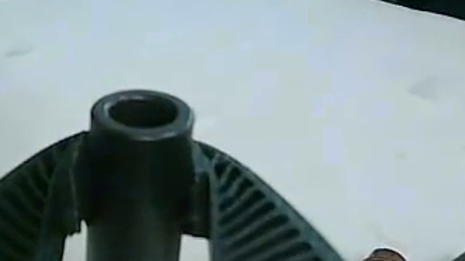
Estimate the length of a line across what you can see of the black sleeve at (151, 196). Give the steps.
Actual size ~ 2.3 cm
Edge pixels: (76, 185), (192, 202)
Size in pixels = sqrt((192 - 76)**2 + (202 - 185)**2) = 117 px
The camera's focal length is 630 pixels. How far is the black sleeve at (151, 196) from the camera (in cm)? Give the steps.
Depth = focal length * actual size / size in pixels = 630 * 2.3 / 117 = 12.4 cm
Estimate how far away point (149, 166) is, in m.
0.117
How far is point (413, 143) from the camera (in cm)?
33.3
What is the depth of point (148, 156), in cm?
11.6
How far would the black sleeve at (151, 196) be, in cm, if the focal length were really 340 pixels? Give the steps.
Depth = focal length * actual size / size in pixels = 340 * 2.3 / 117 = 6.7 cm
